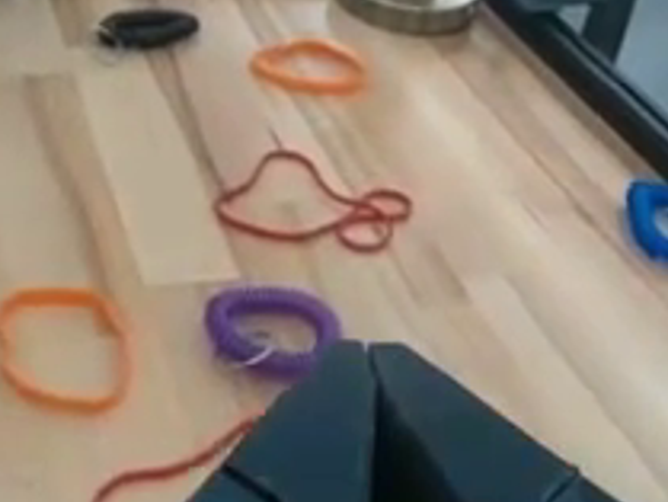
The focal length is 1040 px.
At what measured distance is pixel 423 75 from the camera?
61.3 cm

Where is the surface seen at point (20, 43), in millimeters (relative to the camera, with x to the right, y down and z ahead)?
(-175, -116, 562)

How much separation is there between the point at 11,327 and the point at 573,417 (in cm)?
22.0

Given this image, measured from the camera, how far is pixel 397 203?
0.502m

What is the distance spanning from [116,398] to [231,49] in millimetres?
284

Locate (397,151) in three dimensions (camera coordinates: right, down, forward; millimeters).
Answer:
(33, -52, 539)

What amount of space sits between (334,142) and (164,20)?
141 millimetres

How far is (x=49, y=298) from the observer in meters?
0.405

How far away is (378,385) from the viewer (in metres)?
0.093

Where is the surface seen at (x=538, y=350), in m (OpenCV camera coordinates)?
(0.084, 0.041, 0.435)

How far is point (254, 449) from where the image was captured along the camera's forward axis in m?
0.079

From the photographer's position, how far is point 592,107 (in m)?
0.613

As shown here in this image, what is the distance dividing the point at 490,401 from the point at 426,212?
0.122 metres

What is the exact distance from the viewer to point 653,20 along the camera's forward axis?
2939 millimetres

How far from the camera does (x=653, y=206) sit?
524 millimetres

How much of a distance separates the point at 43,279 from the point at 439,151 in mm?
226

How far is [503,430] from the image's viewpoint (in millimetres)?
84
